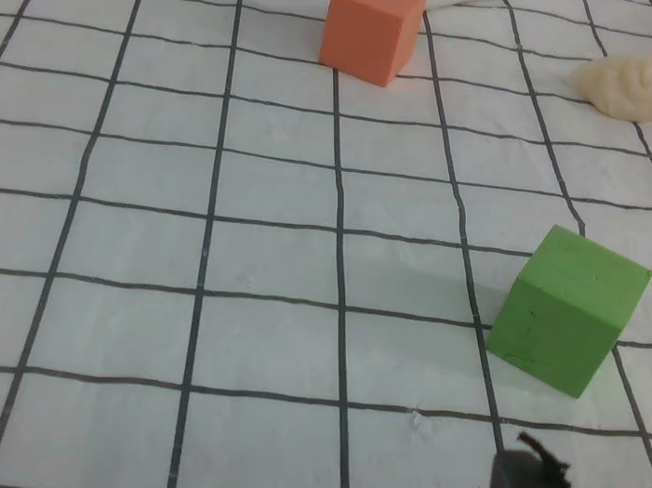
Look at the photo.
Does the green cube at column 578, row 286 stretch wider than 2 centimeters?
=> Yes
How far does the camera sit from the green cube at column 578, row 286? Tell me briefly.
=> The distance from the camera to the green cube at column 578, row 286 is 26 centimeters.
